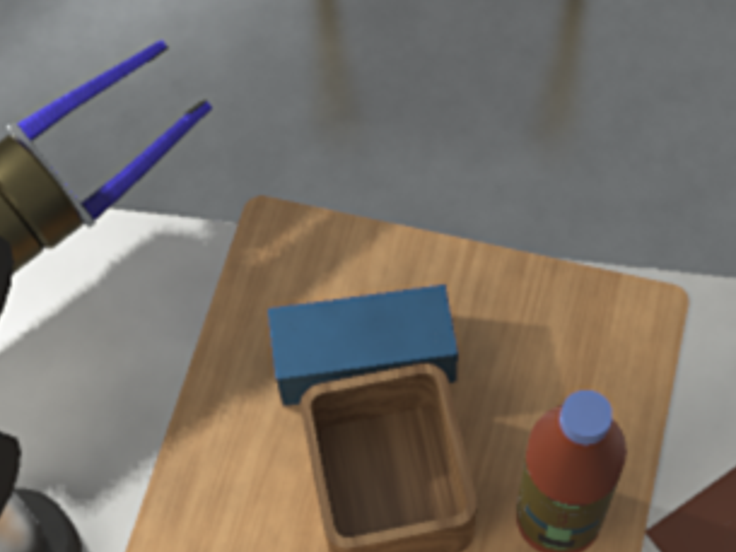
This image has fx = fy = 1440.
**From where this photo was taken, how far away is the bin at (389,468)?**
Looks like 105.0 centimeters.

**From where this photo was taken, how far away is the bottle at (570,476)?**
Looks like 88.5 centimeters.

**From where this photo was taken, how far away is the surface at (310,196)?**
Looks like 200.8 centimeters.

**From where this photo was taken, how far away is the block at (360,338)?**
Looks like 104.4 centimeters.

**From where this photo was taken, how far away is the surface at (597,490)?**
Looks like 89.3 centimeters.

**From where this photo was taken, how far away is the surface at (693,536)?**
Looks like 101.5 centimeters.

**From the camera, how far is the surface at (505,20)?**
213.3 centimeters or so.

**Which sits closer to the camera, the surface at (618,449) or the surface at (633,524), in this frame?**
The surface at (618,449) sits closer.

